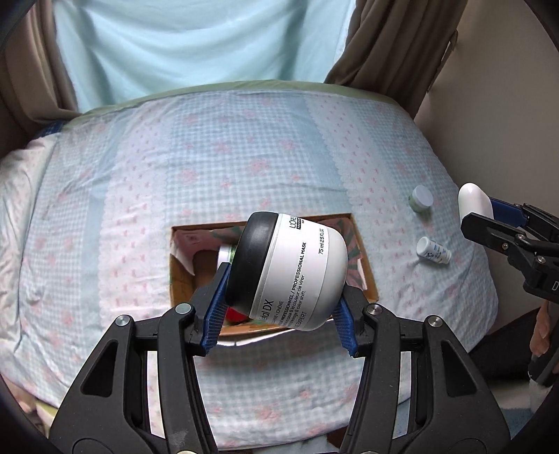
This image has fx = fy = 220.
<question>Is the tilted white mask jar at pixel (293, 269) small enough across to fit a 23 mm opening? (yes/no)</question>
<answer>no</answer>
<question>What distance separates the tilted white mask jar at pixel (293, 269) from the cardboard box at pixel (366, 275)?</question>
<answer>30.0 cm</answer>
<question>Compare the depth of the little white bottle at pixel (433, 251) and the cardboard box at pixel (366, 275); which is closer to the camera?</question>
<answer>the cardboard box</answer>
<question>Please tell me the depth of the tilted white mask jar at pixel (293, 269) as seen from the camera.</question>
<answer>8.1 cm</answer>
